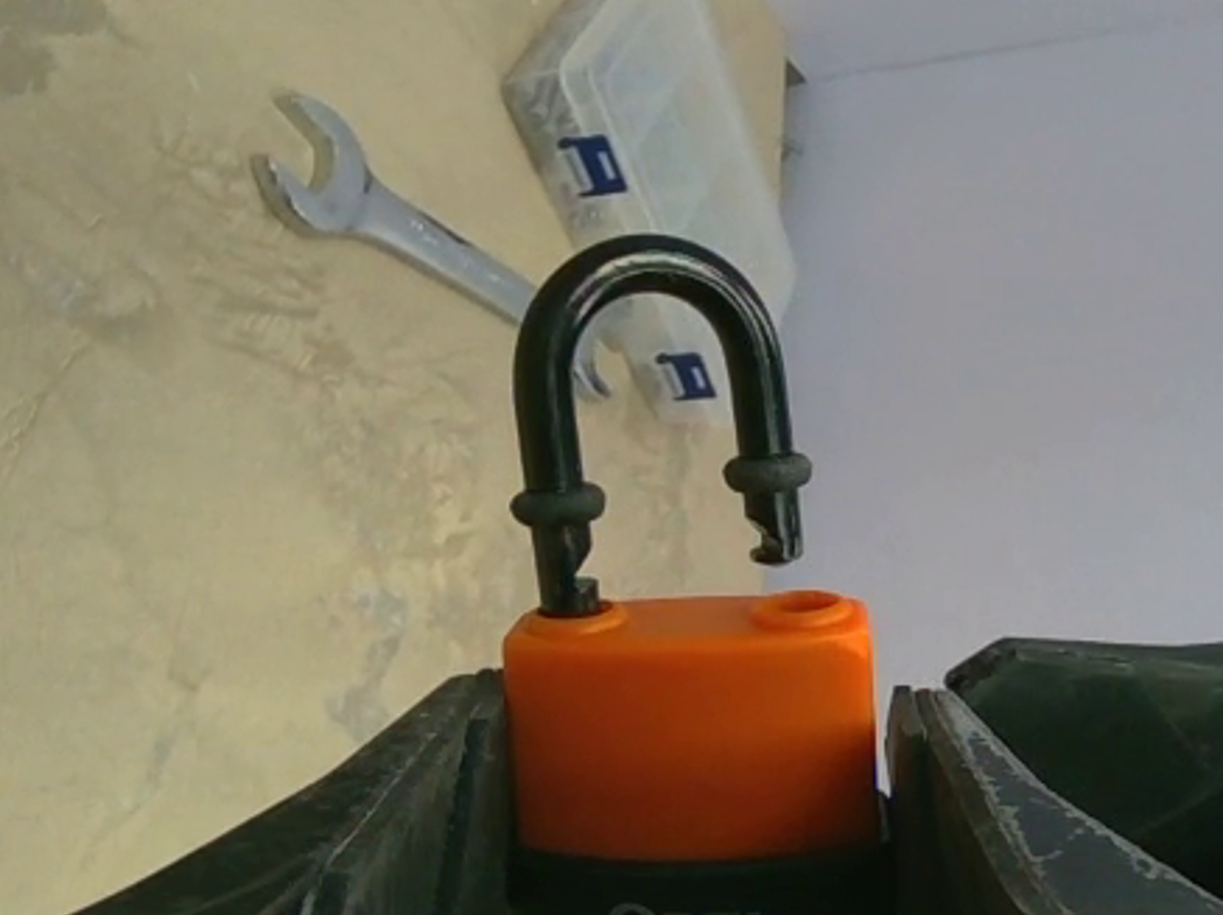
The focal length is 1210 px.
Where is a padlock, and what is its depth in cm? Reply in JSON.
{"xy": [692, 709], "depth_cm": 13.1}
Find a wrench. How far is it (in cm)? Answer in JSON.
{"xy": [340, 205], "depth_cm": 40.4}
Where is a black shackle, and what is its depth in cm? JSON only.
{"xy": [636, 264], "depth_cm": 13.4}
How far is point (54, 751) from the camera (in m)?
0.312
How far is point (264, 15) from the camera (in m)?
0.383
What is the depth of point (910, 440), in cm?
79.4
